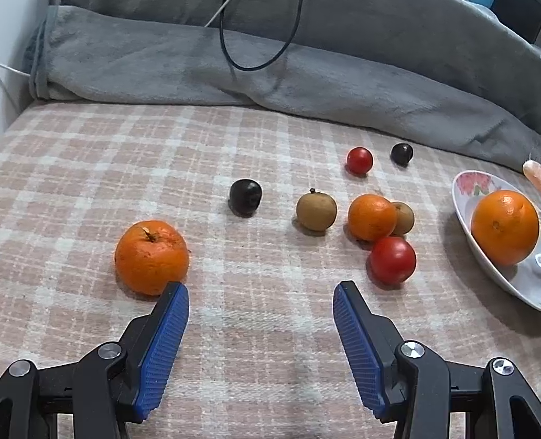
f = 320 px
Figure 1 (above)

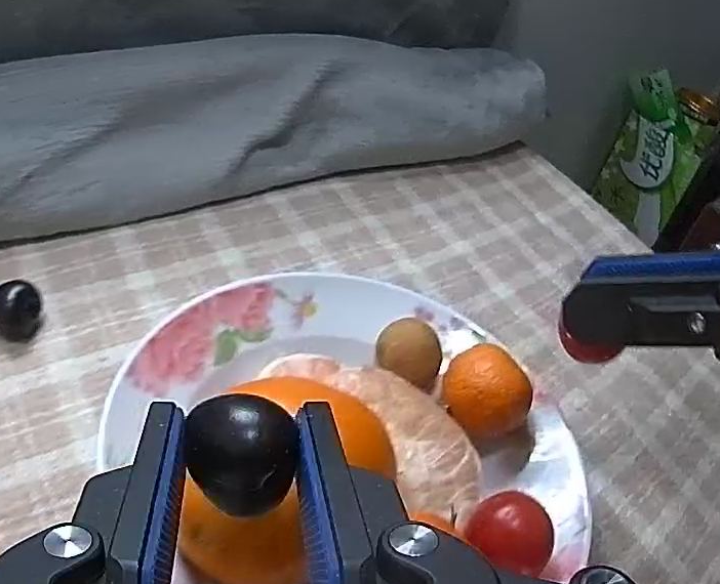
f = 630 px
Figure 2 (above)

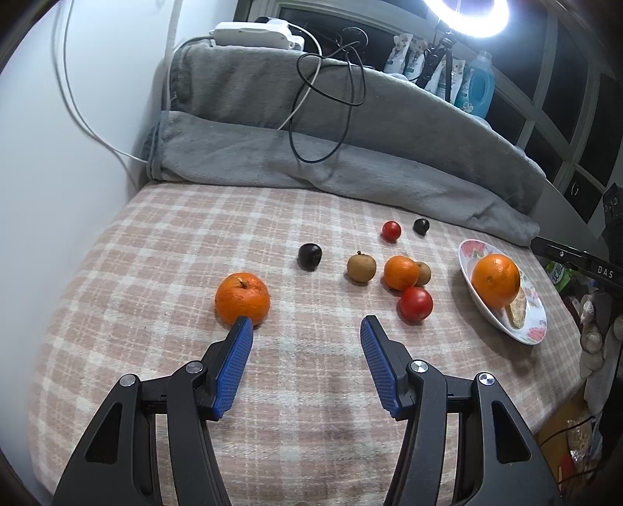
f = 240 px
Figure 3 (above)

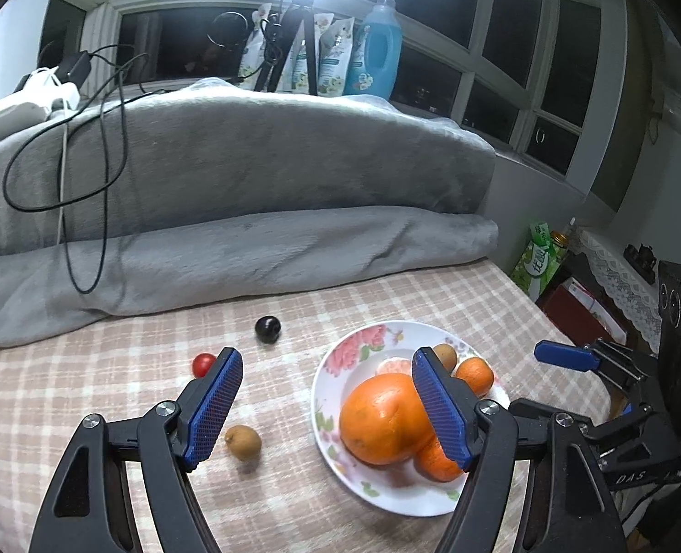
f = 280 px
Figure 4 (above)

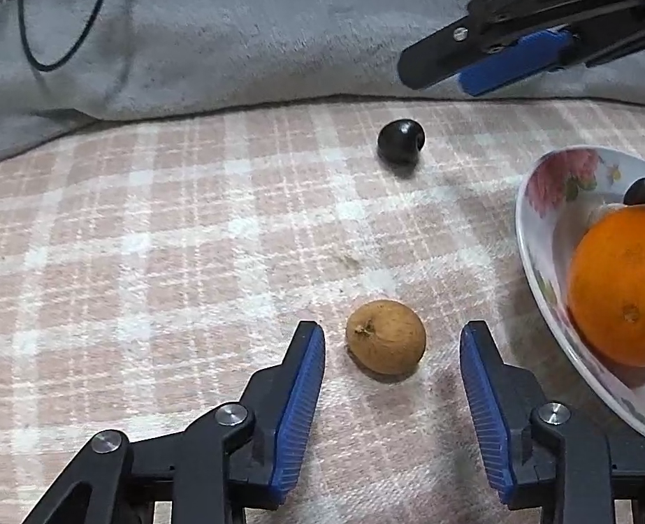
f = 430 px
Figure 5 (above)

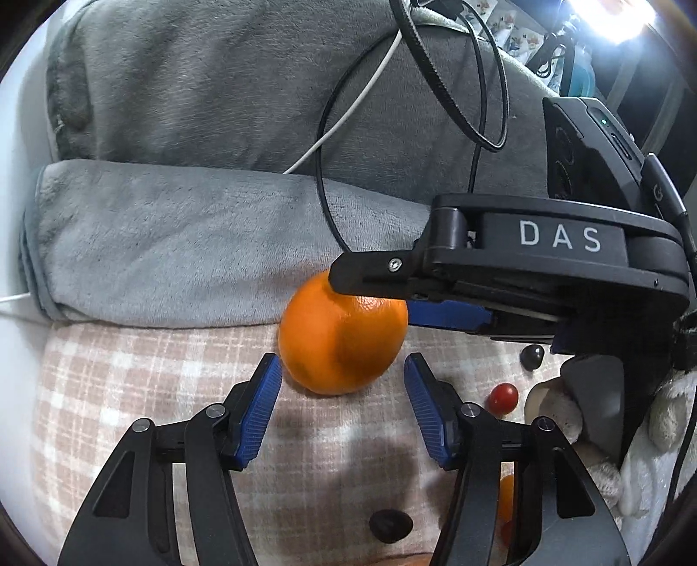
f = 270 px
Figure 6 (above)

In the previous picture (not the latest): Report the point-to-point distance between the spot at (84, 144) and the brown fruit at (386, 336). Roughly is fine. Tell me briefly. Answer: Straight line: 18 centimeters.
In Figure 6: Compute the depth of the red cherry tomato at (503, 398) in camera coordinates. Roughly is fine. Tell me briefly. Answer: Close to 16 centimeters.
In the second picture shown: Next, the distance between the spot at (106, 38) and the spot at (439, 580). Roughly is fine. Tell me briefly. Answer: Approximately 31 centimeters.
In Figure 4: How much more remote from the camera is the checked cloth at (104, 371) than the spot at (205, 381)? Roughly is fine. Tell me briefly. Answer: By about 9 centimeters.
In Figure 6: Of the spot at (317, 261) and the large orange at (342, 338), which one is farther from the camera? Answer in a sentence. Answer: The spot at (317, 261) is further.
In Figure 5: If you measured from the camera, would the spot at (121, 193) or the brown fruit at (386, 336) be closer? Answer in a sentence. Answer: The brown fruit at (386, 336) is in front.
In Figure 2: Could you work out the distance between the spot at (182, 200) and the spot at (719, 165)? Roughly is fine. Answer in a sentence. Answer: The distance is about 88 centimeters.
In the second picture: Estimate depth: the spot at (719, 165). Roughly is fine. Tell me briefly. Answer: Close to 87 centimeters.
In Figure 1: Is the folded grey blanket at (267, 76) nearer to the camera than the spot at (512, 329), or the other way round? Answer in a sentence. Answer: The nearer one is the spot at (512, 329).
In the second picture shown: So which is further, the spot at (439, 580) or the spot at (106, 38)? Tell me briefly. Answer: the spot at (106, 38)
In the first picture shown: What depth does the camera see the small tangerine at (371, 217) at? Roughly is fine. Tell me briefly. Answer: Estimated at 22 centimeters.
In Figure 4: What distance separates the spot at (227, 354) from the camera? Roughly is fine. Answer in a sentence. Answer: It's 10 centimeters away.
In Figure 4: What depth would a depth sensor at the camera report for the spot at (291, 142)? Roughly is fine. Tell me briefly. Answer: Looks like 26 centimeters.
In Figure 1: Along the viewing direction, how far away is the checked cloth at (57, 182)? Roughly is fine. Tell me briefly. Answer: Depth: 20 centimeters.
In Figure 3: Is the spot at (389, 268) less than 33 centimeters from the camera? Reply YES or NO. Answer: YES
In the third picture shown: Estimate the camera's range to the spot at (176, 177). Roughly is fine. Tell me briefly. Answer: Maybe 29 centimeters.
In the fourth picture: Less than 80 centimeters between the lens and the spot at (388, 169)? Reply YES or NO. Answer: YES
